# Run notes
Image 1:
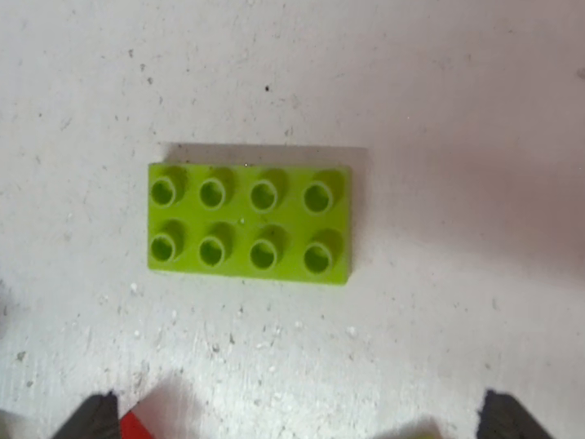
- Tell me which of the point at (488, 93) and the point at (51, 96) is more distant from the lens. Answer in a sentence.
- Of the point at (488, 93) and the point at (51, 96), the more distant from the viewpoint is the point at (51, 96).
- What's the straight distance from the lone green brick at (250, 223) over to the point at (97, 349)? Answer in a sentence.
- The real-world distance between the lone green brick at (250, 223) and the point at (97, 349) is approximately 7.4 cm.
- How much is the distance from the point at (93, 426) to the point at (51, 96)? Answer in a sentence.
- The straight-line distance between the point at (93, 426) and the point at (51, 96) is 13.2 cm.
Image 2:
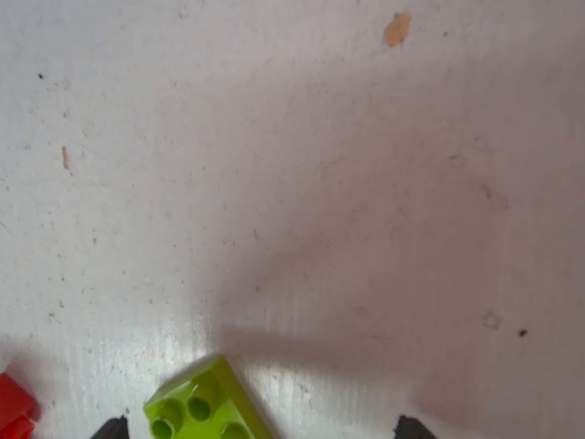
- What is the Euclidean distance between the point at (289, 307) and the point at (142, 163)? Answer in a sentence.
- A straight line from the point at (289, 307) to the point at (142, 163) would be 6.4 cm long.
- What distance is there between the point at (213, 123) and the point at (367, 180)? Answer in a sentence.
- The vector from the point at (213, 123) to the point at (367, 180) has a length of 4.8 cm.
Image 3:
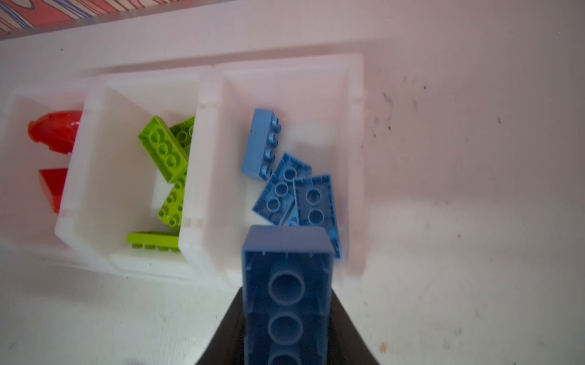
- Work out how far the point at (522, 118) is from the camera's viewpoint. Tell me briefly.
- The depth of the point at (522, 118) is 19.3 cm.
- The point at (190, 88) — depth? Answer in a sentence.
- From the viewpoint of this photo, the point at (190, 88) is 19.0 cm away.
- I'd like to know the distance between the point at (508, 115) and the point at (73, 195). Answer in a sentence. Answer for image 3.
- The point at (508, 115) and the point at (73, 195) are 40.6 cm apart.
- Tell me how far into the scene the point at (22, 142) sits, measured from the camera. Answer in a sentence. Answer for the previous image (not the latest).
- Along the camera's viewing axis, the point at (22, 142) is 11.7 cm out.
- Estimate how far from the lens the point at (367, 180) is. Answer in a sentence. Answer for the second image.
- The camera sees the point at (367, 180) at a depth of 10.2 cm.
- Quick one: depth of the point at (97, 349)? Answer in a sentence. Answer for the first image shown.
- Looking through the camera, the point at (97, 349) is about 19.9 cm away.
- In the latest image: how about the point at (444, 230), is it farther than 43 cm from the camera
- No
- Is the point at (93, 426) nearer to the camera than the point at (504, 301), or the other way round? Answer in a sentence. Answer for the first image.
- Of the point at (504, 301) and the point at (93, 426), the camera is closer to the point at (93, 426).
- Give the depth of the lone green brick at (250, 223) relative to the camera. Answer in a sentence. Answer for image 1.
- From where the picture was taken, the lone green brick at (250, 223) is about 16.8 cm away.
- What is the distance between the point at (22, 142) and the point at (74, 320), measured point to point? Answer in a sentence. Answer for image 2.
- The direct distance between the point at (22, 142) and the point at (74, 320) works out to 6.3 cm.
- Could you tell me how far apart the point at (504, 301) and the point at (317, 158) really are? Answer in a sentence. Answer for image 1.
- The vector from the point at (504, 301) to the point at (317, 158) has a length of 6.6 cm.
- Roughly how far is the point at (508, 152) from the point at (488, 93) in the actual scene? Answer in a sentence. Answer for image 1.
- Measured in 3D, the distance from the point at (508, 152) to the point at (488, 93) is 1.7 cm.
